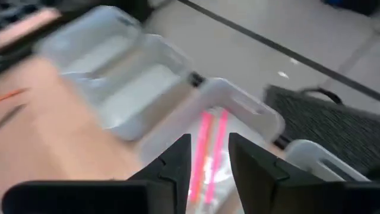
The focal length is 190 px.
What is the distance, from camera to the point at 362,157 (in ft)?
1.91

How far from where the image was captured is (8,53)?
510mm

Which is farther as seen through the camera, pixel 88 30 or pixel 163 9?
pixel 163 9

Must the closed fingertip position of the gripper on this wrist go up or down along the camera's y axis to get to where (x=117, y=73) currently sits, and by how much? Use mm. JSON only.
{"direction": "up", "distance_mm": 91}

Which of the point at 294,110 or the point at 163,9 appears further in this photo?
the point at 163,9

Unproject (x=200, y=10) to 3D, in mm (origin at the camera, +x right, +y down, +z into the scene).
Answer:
(98, -986, 1934)

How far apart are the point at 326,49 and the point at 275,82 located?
58.1 cm

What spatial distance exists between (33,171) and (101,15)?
371mm

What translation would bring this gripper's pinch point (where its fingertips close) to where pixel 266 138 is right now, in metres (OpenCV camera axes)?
(0.114, 0.032, 0.204)

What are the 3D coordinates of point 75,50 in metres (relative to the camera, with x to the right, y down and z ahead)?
(-0.288, -0.143, 0.476)

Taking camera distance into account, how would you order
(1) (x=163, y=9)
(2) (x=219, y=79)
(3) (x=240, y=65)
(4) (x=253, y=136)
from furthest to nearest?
(1) (x=163, y=9)
(3) (x=240, y=65)
(4) (x=253, y=136)
(2) (x=219, y=79)

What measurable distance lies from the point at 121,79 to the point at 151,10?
5.606 feet

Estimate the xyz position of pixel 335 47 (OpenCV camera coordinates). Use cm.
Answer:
(118.8, -49.9, 156.3)

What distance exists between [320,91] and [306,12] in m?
1.18

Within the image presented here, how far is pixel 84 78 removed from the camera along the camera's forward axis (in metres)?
0.36

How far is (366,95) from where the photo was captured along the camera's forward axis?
4.306 ft

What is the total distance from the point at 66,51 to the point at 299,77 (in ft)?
4.85

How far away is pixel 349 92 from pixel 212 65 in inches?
39.03

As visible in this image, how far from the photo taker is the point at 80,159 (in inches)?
14.29

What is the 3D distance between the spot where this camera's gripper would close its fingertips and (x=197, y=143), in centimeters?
24.9

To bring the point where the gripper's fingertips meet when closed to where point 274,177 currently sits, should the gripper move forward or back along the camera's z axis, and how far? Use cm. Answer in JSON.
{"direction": "back", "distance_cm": 5.0}

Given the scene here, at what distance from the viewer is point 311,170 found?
296 mm

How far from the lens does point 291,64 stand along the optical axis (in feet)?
4.91

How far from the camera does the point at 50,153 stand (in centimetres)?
37.4

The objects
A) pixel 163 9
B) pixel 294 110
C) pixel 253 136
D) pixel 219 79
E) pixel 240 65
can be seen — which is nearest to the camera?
pixel 219 79

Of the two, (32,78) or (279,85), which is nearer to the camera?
(32,78)

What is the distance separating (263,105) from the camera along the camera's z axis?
0.30 meters
